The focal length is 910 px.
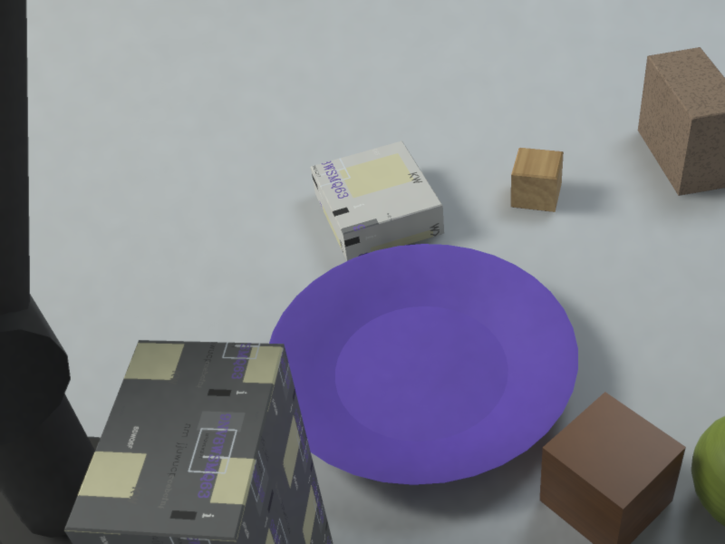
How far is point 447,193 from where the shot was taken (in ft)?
2.287

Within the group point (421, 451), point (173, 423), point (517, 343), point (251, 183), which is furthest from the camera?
point (251, 183)

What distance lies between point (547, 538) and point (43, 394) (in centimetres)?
26.8

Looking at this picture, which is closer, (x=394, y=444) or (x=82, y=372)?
(x=394, y=444)

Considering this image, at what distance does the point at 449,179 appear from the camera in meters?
0.709

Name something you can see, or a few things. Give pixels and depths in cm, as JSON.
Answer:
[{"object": "plate", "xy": [427, 363], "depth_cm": 57.5}, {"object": "box", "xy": [377, 200], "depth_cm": 65.5}, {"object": "cube", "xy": [536, 179], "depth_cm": 65.2}]

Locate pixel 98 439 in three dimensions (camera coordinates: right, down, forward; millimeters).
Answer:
(-150, 95, 520)

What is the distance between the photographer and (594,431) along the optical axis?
471 millimetres

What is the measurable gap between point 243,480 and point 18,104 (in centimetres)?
16.2

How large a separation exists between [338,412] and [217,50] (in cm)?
46.8

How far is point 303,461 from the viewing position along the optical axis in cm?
40.9

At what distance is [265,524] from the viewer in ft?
1.138

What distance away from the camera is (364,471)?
1.642 ft

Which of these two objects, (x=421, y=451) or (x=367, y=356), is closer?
(x=421, y=451)

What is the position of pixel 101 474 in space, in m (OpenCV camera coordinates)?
(-0.095, 0.074, 0.333)

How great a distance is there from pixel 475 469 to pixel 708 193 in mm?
305

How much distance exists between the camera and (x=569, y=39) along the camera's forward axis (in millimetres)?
836

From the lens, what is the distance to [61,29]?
95.1cm
